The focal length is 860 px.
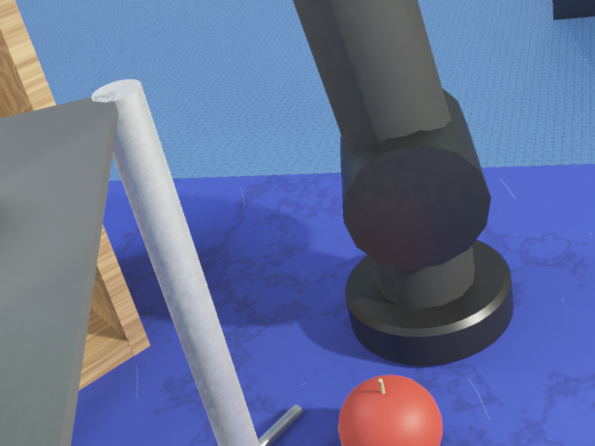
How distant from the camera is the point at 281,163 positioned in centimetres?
278.1

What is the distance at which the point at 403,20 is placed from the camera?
0.502 m

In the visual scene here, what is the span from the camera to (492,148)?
2593 millimetres

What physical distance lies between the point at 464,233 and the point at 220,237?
0.309m

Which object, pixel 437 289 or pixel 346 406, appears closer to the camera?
pixel 346 406

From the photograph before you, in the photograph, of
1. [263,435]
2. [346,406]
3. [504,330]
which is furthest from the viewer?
[504,330]

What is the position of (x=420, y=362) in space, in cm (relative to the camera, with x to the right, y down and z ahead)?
(8.6, 9.8, 60.2)

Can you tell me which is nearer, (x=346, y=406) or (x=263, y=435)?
(x=346, y=406)

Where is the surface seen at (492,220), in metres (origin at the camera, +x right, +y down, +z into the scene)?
(0.168, -0.003, 0.739)

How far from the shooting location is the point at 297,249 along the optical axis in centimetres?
76.2

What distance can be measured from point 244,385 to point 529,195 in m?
0.310

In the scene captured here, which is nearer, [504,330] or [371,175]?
[371,175]

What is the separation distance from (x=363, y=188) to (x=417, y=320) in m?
0.116

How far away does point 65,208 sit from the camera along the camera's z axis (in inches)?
11.10

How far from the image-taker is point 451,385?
1.927 feet

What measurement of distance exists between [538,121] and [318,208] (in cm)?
202.3

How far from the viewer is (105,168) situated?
0.994 ft

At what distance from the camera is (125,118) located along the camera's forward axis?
1.166ft

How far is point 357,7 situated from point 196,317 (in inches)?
7.93

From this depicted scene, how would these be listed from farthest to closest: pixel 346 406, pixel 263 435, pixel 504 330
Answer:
pixel 504 330 → pixel 263 435 → pixel 346 406

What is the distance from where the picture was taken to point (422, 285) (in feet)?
1.954

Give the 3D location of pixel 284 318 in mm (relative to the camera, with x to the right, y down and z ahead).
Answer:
(-10, 76, 684)

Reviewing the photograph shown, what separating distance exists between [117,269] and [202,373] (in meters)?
0.235
